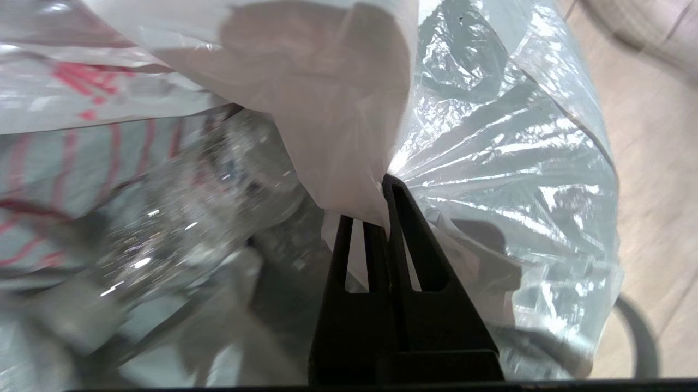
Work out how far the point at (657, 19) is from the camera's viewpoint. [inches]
13.8 inches
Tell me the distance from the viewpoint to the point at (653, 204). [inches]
16.1 inches
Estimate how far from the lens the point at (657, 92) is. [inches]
15.3 inches
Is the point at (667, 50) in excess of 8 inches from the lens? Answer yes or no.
yes
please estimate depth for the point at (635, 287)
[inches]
16.7 inches
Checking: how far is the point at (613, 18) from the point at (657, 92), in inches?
3.9 inches
